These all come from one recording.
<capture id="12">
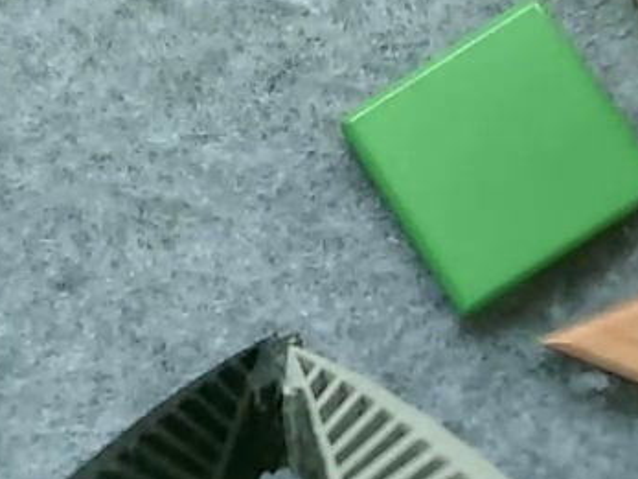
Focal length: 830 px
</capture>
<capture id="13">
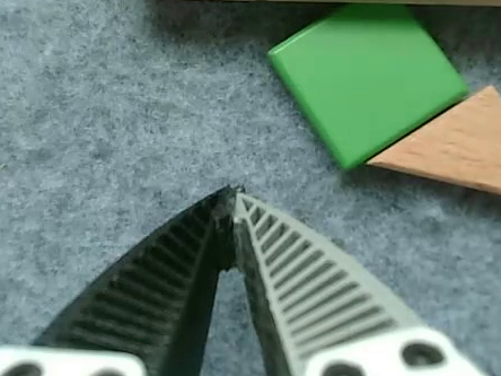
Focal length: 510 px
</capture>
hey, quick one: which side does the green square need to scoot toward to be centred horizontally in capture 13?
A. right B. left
B
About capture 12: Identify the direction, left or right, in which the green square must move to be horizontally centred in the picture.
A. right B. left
B
